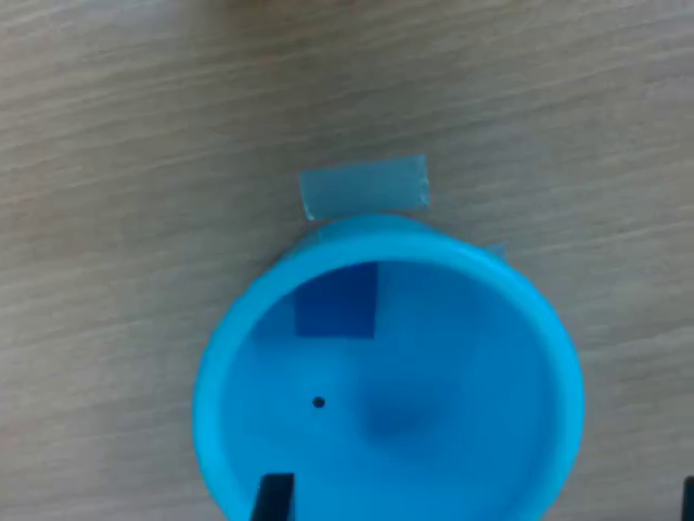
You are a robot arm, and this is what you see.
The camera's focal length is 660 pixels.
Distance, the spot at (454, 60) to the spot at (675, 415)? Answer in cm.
16 cm.
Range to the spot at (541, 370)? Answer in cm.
18 cm.
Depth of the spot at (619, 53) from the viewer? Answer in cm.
22 cm.
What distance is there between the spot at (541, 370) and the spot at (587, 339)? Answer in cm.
8 cm.
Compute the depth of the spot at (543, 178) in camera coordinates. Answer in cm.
23 cm.
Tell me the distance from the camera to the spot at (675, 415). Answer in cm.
25 cm.
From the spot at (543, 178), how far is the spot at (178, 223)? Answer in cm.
13 cm.
